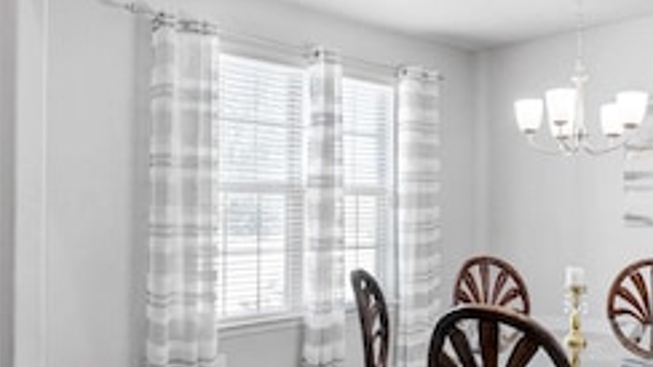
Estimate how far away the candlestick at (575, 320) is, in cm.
284.0
